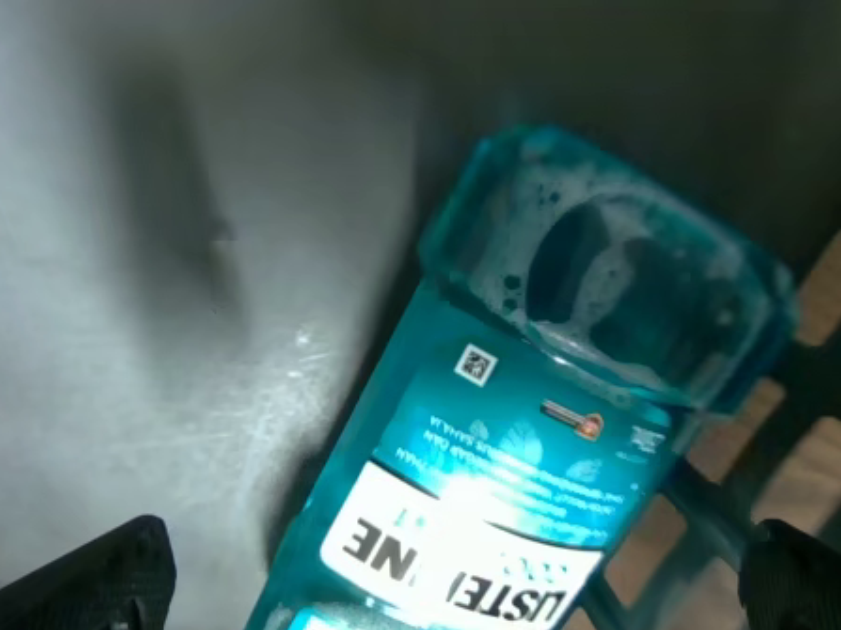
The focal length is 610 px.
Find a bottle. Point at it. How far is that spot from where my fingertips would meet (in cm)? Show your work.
Where the fingertips would meet: pixel (448, 555), depth ≈ 9.5 cm
Bottle: pixel (593, 330), depth ≈ 10.8 cm
Forward = object depth - fingertip depth = 10.8 - 9.5 = 1.3 cm
Right of the fingertips ≈ 2.5 cm
Down from the fingertips ≈ -3.5 cm
Distance = √(forward² + right² + down²) = √(1.3² + 2.5² + (-3.5)²) = 4.5 cm
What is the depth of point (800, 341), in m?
0.129
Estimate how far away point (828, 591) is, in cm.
7.5
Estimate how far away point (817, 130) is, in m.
0.137
